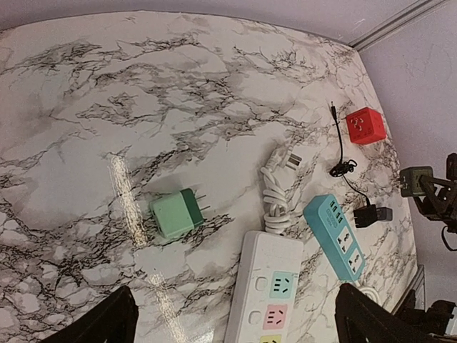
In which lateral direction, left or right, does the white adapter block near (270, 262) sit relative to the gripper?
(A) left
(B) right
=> (B)
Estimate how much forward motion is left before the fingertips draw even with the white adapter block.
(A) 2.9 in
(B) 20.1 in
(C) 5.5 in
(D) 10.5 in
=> (C)
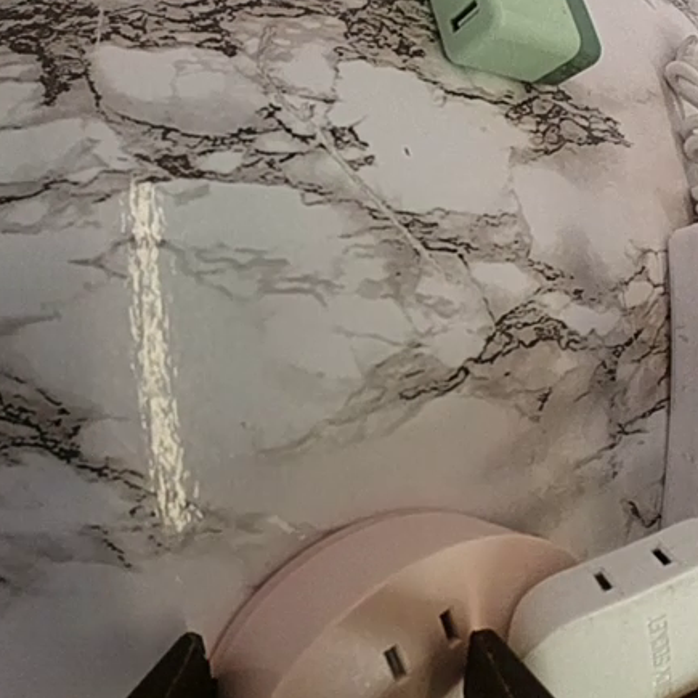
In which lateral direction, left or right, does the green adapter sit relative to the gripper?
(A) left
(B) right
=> (B)
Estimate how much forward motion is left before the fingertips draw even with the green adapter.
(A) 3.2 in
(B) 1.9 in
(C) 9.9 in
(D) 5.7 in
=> (A)
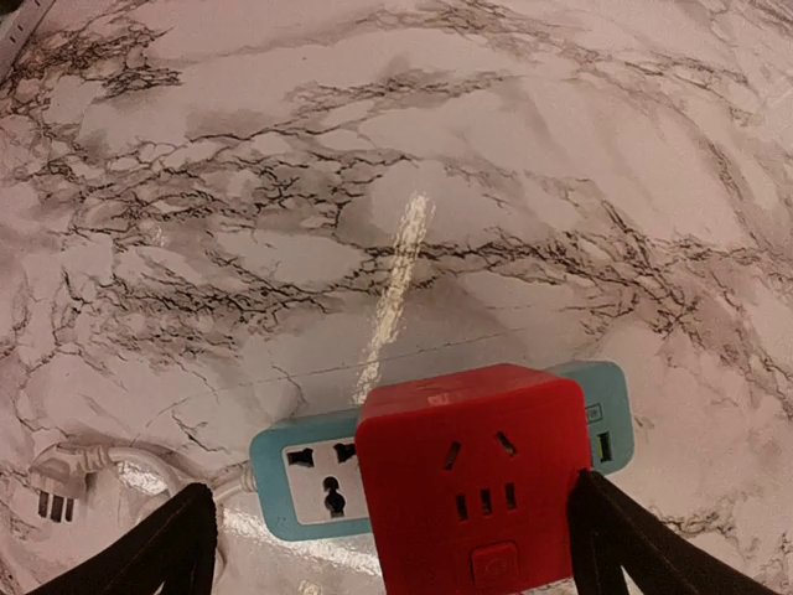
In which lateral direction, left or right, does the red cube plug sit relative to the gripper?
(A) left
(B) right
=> (B)
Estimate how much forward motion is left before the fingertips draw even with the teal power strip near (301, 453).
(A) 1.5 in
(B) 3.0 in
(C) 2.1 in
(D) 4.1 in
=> (C)
